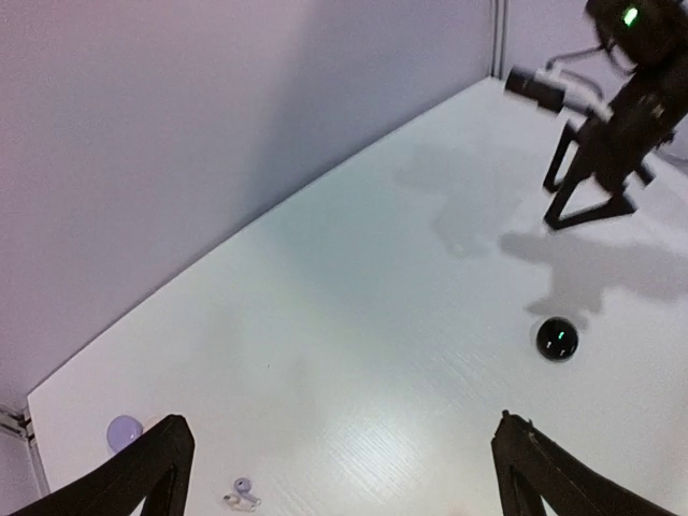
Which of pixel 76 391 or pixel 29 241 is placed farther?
pixel 76 391

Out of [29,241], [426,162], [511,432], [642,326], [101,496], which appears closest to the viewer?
[101,496]

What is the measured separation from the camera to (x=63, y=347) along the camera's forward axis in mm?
409

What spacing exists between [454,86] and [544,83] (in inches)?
19.65

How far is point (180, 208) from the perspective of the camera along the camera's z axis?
44.5 centimetres

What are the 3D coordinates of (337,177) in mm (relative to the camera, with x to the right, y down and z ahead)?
(-6, -117, 569)

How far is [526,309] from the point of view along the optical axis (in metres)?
0.39

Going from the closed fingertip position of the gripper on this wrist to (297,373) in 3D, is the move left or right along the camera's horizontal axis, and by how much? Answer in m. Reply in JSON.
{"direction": "left", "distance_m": 0.048}

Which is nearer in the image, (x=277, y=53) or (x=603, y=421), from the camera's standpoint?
(x=603, y=421)

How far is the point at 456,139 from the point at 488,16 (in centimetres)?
35.2

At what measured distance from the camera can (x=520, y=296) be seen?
0.40m

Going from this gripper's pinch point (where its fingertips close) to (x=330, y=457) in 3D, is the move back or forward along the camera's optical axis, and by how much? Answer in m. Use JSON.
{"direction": "forward", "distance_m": 0.226}

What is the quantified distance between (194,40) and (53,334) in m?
0.42

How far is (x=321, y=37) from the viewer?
0.44m

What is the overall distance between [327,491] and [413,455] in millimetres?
89

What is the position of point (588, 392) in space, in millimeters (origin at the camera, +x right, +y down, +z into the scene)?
(263, 149, 309)

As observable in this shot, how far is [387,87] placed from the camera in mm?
579

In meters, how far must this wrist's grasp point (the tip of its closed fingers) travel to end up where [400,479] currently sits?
0.26

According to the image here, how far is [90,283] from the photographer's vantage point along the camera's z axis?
0.40 metres

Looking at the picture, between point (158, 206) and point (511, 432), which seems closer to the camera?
point (511, 432)

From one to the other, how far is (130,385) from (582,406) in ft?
1.71

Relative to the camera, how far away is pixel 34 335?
1.196 ft

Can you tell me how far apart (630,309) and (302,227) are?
0.46 m

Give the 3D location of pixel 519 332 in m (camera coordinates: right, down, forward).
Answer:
(0.199, 0.089, 0.369)

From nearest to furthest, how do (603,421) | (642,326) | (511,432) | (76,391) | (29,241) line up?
(511,432) < (603,421) < (29,241) < (642,326) < (76,391)

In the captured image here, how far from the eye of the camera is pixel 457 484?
0.28m

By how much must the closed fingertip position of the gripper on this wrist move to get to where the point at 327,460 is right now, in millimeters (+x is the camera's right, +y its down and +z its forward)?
(-14, 149, 224)
